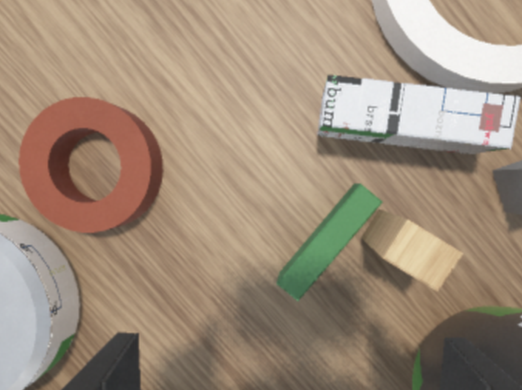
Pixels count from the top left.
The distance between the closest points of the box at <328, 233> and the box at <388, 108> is 0.019 meters.
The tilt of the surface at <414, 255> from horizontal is 0°.
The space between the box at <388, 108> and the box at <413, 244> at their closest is 0.029 meters.
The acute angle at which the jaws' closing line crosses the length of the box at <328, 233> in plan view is 52°.
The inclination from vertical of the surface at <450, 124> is 90°.
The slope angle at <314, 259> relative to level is 0°.
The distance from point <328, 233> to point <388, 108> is 0.054 meters.
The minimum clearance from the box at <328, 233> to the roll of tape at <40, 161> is 0.067 meters.
